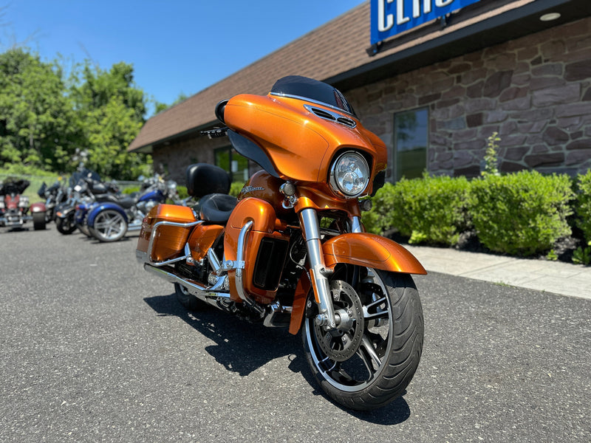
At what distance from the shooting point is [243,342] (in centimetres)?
311

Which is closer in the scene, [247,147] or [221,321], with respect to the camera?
[247,147]

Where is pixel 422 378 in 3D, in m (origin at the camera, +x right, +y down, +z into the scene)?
(0.78, 0.96, 2.48)

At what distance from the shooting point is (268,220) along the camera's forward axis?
2.53m

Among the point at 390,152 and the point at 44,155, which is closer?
the point at 390,152

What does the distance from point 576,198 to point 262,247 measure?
5.01 m

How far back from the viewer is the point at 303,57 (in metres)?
11.5

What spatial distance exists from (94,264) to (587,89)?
7988 mm

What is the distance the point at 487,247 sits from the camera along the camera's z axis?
20.7 feet

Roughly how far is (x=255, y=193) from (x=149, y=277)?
10.6 feet

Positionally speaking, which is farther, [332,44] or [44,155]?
[44,155]

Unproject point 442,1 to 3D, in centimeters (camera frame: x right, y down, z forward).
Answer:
(255, -380, 700)

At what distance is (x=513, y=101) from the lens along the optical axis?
22.9ft

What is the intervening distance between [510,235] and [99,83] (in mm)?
42267

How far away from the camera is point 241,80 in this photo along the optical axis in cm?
1524

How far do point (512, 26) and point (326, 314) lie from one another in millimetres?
6358

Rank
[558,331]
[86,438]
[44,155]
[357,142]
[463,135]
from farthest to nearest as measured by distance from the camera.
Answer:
[44,155] → [463,135] → [558,331] → [357,142] → [86,438]

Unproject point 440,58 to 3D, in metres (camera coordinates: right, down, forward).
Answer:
(2.83, -3.17, 7.89)

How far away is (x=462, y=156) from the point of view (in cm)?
779

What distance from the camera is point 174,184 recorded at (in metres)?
10.4

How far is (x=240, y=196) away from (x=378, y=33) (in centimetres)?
658

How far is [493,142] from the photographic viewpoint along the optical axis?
23.8ft

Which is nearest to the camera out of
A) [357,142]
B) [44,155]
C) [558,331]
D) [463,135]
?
[357,142]
